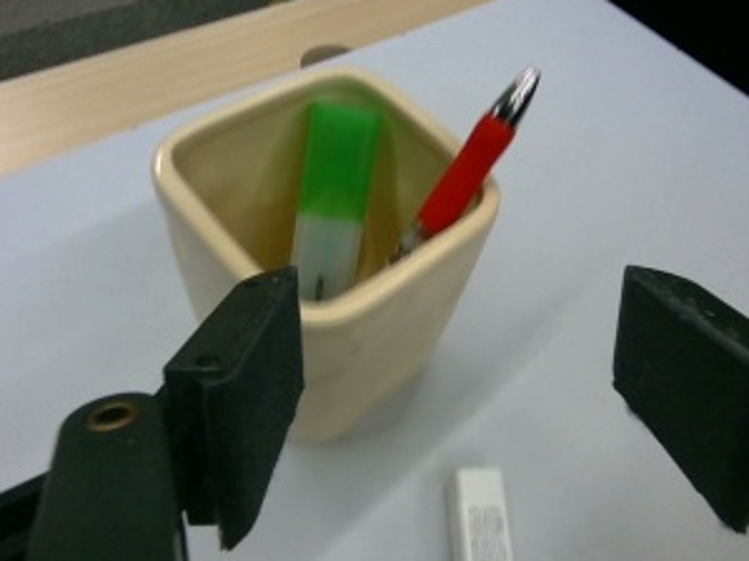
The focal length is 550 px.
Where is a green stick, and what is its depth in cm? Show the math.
Location: (331, 191)
Opposite edges: (301, 198), (367, 209)
Apparent span = sqrt((367 - 301)^2 + (209 - 198)^2) = 67 px
Physical span: about 2.4 cm
Depth = focal length * physical span / apparent span = 550 * 2.4 / 67 = 19.7 cm
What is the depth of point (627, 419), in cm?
25.5
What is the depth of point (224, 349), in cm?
7.3
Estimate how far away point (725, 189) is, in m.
0.364
